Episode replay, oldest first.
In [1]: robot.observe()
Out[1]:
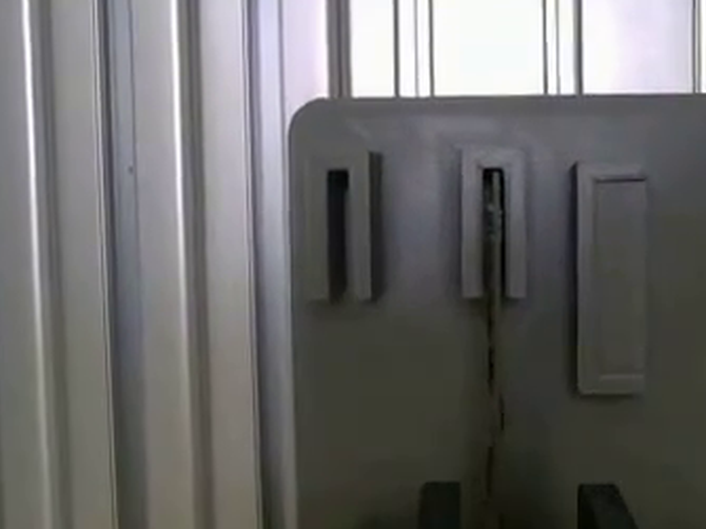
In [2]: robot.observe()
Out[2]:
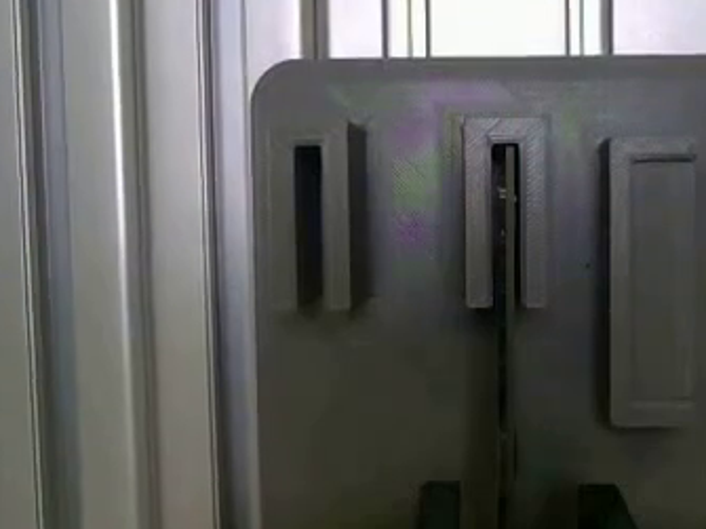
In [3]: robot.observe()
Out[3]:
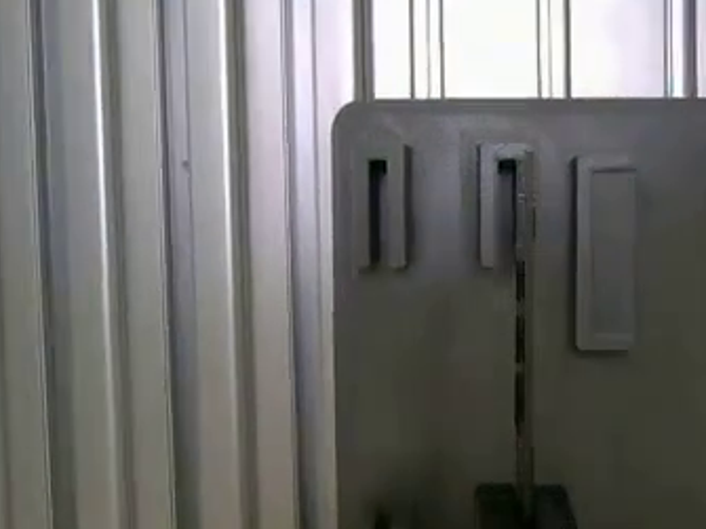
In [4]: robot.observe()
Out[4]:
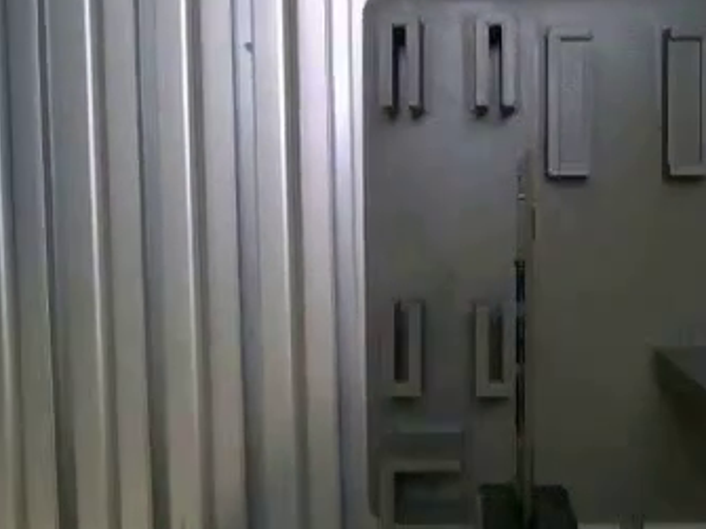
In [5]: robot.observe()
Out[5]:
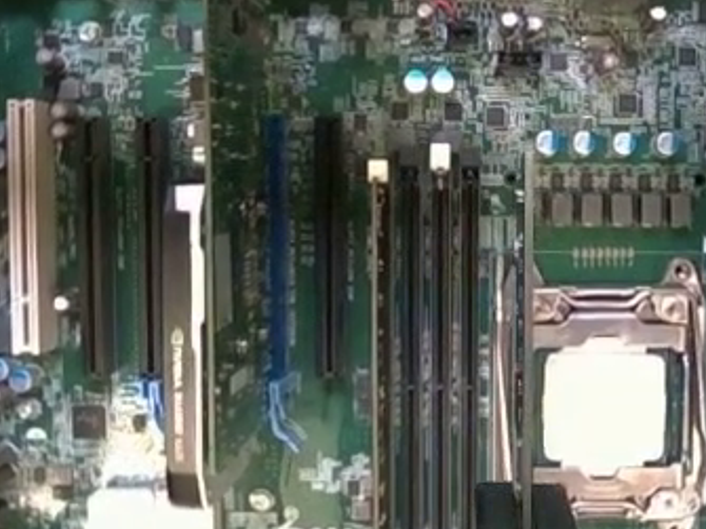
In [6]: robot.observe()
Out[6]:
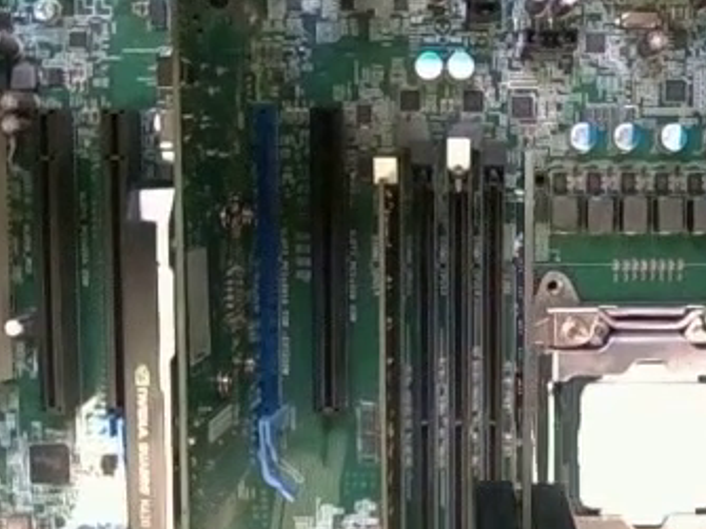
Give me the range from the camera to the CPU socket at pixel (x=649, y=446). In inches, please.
~9 inches.
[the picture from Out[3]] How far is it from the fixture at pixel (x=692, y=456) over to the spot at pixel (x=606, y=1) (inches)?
~6 inches.
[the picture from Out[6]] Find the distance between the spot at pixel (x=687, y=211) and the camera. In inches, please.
~9 inches.
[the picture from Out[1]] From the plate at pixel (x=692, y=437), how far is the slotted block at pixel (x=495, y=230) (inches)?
~3 inches.
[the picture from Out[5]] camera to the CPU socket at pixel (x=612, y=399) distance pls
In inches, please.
~11 inches.
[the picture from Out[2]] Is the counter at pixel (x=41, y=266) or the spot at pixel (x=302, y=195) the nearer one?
The spot at pixel (x=302, y=195).
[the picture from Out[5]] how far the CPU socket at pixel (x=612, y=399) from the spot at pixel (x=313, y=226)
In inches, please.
~5 inches.
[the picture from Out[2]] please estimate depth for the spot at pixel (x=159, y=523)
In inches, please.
~8 inches.
